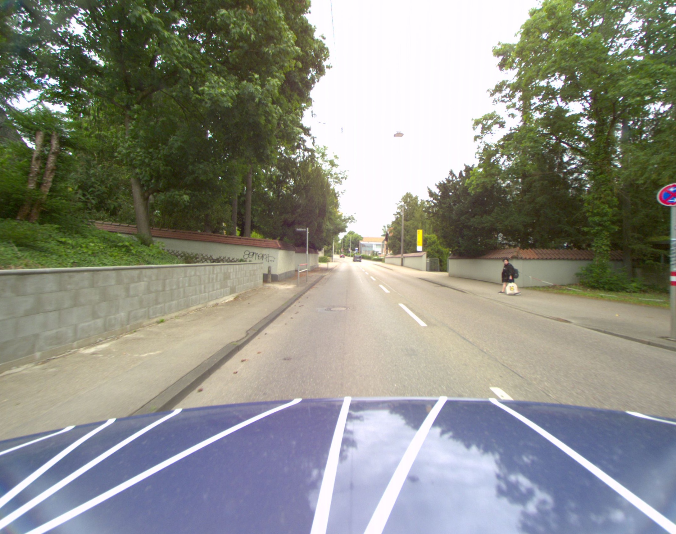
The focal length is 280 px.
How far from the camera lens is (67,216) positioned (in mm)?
7438

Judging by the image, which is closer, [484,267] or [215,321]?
[215,321]

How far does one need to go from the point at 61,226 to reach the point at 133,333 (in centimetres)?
514

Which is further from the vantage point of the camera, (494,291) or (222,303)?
(494,291)

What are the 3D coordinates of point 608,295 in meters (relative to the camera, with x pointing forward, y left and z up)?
(11.55, -11.49, -1.20)

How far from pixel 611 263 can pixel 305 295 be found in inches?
621

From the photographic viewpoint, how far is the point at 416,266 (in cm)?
3489

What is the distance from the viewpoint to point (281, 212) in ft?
56.6

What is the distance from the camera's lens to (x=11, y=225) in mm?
6207

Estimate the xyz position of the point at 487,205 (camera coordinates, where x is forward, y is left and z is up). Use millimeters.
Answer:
(15821, -8693, 3562)

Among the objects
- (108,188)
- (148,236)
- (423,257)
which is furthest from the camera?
(423,257)

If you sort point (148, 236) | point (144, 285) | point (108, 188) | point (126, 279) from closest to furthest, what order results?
point (126, 279) → point (144, 285) → point (108, 188) → point (148, 236)

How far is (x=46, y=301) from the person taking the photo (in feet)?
12.9

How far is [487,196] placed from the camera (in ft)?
50.5

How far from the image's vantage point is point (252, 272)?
11993 millimetres

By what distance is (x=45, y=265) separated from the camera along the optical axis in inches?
229

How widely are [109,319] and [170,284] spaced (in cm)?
168

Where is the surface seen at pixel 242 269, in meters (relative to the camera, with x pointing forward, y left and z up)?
(10.83, 3.56, -0.07)

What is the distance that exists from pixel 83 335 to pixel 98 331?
27 cm

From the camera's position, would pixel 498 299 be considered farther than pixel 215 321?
Yes

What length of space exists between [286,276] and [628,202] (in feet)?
61.2

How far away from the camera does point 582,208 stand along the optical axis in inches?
613

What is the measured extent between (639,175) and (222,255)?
1650 centimetres
